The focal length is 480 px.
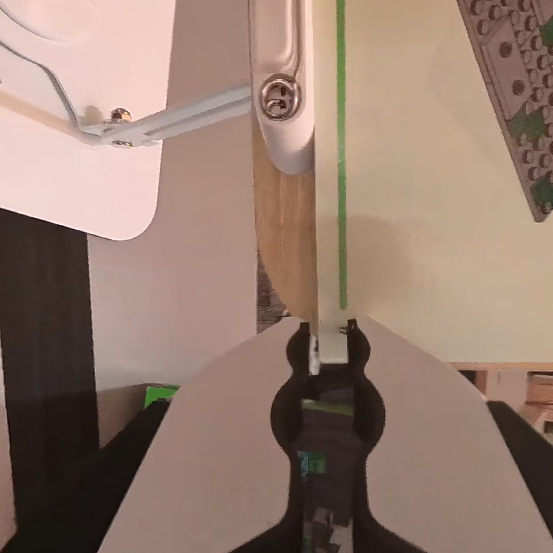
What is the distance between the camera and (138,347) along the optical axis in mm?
305

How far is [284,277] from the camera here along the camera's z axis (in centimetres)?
15.7

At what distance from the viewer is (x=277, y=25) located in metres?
0.135

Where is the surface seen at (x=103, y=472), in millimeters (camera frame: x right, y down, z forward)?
(-28, 33, 79)

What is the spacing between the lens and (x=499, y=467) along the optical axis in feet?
0.238

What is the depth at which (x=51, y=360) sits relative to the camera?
26.2cm

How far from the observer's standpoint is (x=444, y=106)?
0.449ft

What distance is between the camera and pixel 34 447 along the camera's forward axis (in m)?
0.251

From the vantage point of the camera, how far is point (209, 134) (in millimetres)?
363

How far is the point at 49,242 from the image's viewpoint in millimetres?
267
